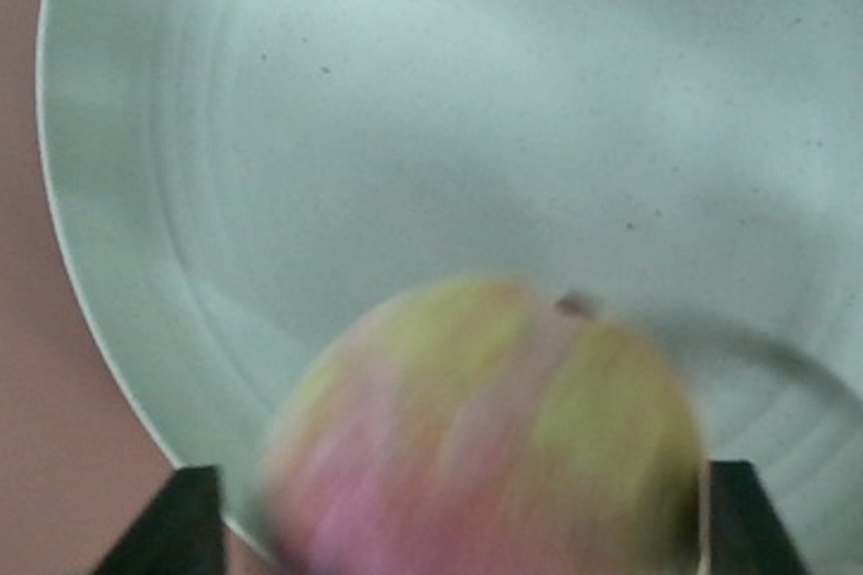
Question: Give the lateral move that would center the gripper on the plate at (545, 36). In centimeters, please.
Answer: 1.5 centimeters to the right

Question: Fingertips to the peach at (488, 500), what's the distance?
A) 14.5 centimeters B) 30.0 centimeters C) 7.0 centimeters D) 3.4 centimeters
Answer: D

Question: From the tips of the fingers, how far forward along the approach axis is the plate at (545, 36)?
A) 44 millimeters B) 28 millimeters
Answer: A

